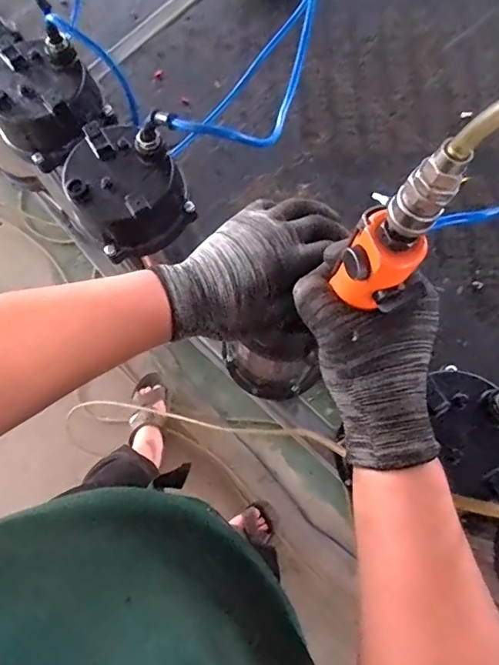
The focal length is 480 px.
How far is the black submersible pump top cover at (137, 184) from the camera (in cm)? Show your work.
Edges: (89, 123), (160, 250)
Real size ≈ 14.8 cm
Size in pixels = sqrt((160 - 89)^2 + (250 - 123)^2) = 145 px
Distance from the camera = focal length * real size / size in pixels = 480 * 14.8 / 145 = 49.0 cm
